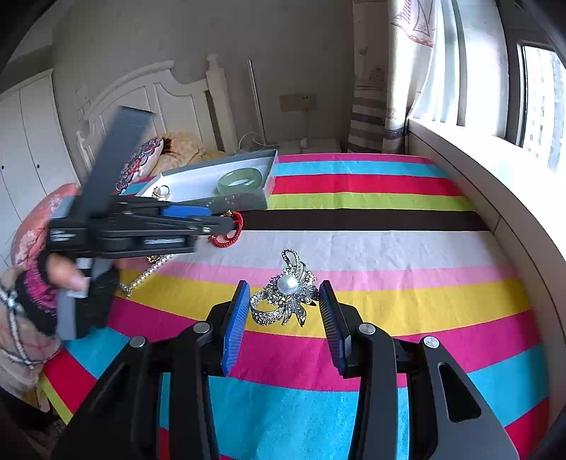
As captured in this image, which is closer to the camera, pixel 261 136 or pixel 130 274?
pixel 130 274

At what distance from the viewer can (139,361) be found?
0.052m

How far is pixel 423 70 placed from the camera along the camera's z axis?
34.9cm

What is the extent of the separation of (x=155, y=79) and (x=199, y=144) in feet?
1.751

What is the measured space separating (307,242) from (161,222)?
0.152 metres

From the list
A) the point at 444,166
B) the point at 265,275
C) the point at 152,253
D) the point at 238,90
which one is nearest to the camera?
the point at 152,253

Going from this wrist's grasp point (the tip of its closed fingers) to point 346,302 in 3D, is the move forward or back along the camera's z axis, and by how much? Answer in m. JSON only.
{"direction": "forward", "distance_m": 0.046}

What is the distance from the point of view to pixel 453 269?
0.572 feet

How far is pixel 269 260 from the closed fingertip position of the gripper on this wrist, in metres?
0.100

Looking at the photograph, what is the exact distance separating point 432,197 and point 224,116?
1055mm

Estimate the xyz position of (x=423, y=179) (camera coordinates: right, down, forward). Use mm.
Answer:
(244, -96, 321)

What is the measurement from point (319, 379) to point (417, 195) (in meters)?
0.286

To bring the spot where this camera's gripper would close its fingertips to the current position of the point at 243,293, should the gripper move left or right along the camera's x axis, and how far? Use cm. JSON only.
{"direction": "left", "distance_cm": 2.2}

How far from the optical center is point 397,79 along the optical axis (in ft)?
1.211

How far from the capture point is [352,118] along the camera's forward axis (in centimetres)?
71.3

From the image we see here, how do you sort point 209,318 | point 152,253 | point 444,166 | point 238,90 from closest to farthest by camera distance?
point 209,318
point 152,253
point 444,166
point 238,90

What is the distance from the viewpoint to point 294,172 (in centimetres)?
39.0

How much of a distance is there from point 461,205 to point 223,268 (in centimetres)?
34.5

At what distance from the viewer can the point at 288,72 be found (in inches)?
33.44

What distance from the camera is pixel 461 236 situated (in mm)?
205

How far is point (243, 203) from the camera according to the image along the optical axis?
0.300 metres

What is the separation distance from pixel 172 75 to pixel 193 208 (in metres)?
1.211

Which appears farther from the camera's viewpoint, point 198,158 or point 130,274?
point 198,158

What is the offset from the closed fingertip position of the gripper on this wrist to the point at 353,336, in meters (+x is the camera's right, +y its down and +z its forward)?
(0.025, 0.002, -0.056)

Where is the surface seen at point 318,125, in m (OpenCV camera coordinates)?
(0.173, -0.551, 1.004)

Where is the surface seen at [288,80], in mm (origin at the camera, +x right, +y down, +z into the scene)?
(16, -748, 877)

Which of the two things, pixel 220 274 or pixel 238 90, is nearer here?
pixel 220 274
